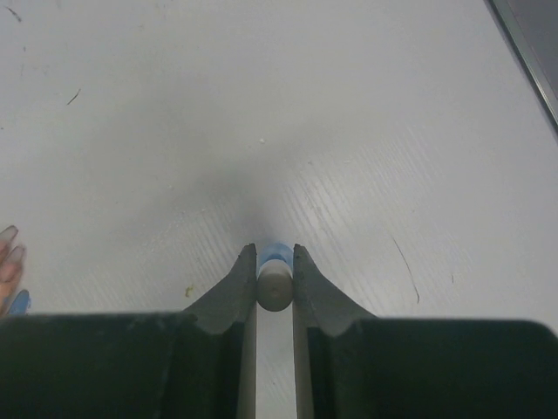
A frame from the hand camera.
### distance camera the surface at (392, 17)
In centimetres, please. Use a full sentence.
Relative to the camera, the surface at (392, 17) sits at a depth of 23.5 cm.

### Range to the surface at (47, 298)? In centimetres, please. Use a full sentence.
The estimated depth of the surface at (47, 298) from the camera is 23.0 cm.

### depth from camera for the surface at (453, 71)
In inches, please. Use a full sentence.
From the viewpoint of this photo, the surface at (453, 71) is 9.3 in away.

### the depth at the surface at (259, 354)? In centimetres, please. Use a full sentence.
Seen from the camera, the surface at (259, 354) lies at a depth of 23.3 cm.

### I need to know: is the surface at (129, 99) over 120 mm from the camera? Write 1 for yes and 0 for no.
1

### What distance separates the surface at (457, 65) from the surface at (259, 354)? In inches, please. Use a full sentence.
distance from the surface at (457, 65) to the surface at (259, 354) is roughly 9.6 in

